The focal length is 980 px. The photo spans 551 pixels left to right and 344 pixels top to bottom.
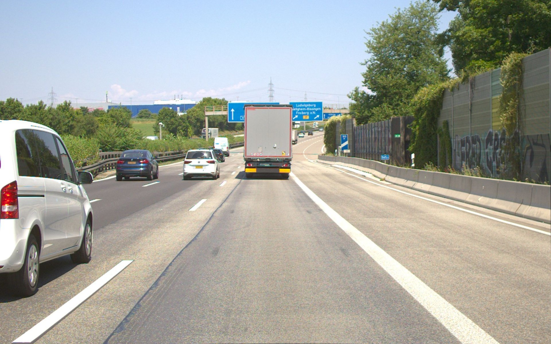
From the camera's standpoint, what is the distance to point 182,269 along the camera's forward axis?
12.7 metres

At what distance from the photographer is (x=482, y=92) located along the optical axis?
132 feet

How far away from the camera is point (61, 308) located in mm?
9533

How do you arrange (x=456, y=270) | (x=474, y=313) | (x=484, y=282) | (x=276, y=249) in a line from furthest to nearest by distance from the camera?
(x=276, y=249), (x=456, y=270), (x=484, y=282), (x=474, y=313)

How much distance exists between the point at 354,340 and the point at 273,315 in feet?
4.45

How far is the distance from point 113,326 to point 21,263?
5.22 ft

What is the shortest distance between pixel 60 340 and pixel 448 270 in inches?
248

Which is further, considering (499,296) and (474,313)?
(499,296)

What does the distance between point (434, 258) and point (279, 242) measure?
3210mm

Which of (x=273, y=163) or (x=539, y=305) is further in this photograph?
(x=273, y=163)

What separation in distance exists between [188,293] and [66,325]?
209cm

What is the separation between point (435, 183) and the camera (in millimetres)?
38808

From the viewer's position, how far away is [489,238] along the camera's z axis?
17666 millimetres

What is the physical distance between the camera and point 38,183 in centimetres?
1034

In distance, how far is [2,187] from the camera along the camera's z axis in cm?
888

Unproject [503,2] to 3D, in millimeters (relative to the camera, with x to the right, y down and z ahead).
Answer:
(10579, -7599, 45296)

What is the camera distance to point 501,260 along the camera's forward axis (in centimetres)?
1410

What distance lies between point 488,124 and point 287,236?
2342 cm

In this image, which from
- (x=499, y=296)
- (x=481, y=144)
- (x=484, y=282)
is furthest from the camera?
(x=481, y=144)

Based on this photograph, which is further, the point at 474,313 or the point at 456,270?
the point at 456,270

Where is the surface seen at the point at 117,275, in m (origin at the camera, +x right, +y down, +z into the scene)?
(-1.91, 1.29, 11.99)

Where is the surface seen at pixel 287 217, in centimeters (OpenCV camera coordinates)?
(32, 112, 2254)

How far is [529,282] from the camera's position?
11683mm
